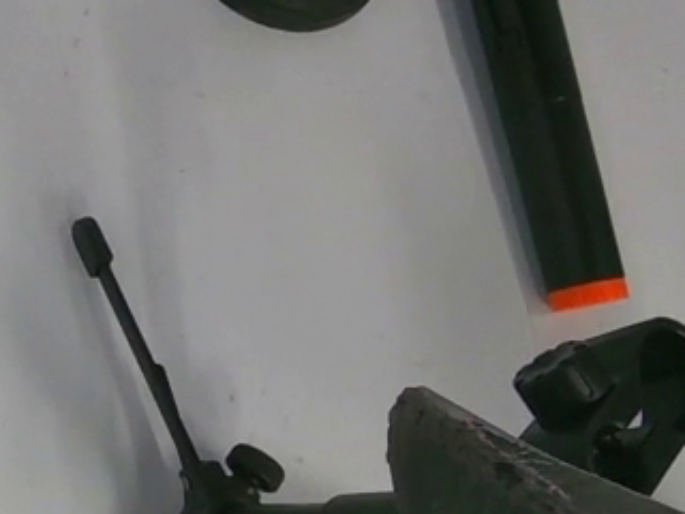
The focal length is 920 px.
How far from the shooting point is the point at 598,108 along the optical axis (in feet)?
1.673

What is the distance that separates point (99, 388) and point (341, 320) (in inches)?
4.40

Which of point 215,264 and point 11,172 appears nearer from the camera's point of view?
point 11,172

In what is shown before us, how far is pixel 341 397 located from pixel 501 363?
84 mm

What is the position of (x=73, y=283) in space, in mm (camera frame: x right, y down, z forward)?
(-104, 10, 346)

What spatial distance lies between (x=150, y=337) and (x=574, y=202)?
20.4cm

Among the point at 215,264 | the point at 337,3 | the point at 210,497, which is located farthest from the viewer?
the point at 337,3

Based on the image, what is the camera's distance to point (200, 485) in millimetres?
315

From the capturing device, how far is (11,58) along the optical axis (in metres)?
0.358

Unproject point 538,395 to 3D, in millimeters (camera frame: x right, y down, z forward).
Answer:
(40, 29, 209)

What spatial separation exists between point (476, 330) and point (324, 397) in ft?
0.278

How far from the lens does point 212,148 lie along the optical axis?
0.393m

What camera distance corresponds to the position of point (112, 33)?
383 millimetres

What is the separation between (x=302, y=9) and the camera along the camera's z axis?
1.392ft

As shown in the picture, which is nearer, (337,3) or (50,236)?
(50,236)

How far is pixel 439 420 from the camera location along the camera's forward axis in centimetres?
13.2

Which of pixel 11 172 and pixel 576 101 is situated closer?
pixel 11 172

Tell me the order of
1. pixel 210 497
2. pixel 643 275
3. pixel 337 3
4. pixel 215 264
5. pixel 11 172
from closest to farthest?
1. pixel 210 497
2. pixel 11 172
3. pixel 215 264
4. pixel 337 3
5. pixel 643 275

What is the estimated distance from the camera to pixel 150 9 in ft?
1.299

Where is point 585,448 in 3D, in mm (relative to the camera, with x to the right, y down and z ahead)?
(48, 40, 205)

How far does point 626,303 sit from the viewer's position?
484 mm

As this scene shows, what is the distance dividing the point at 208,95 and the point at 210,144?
23 mm

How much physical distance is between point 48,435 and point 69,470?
1.5 cm
